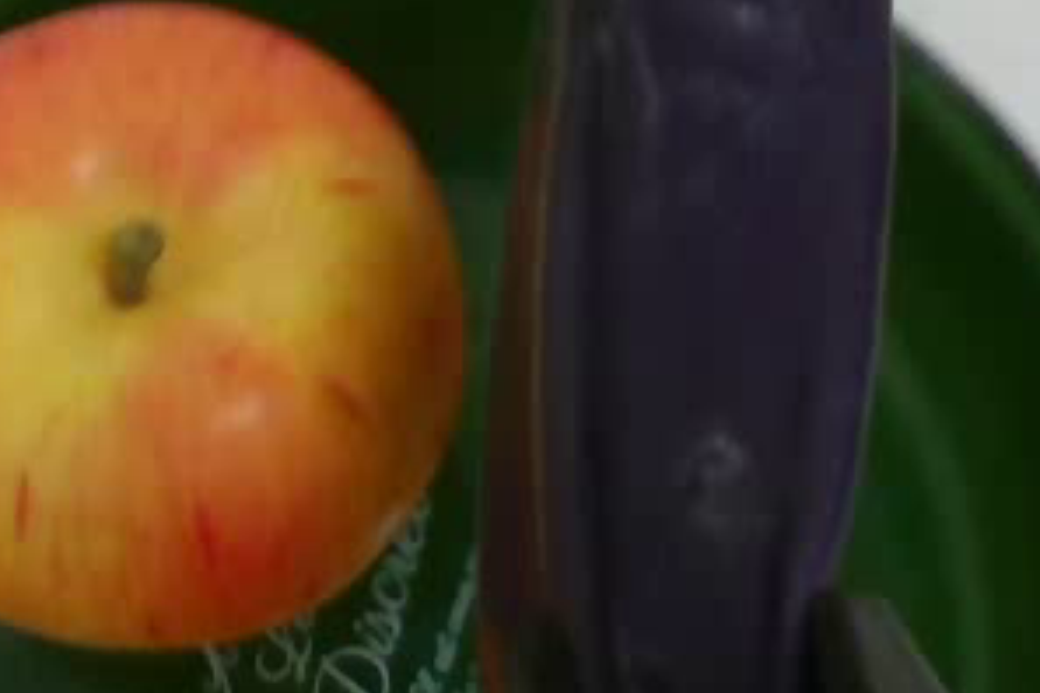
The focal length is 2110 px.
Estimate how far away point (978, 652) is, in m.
0.303
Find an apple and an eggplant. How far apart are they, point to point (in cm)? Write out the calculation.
Apple: at (145, 309), depth ≈ 24.8 cm
Eggplant: at (695, 239), depth ≈ 18.9 cm
Difference across the image ≈ 5.5 cm
Depth difference = 24.8 − 18.9 = 5.9 cm
Straight-line distance = √(difference across the image² + depth difference²) = √(5.5² + 5.9²) = 8.1 cm
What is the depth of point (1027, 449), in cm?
30.1
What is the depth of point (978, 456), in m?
0.306
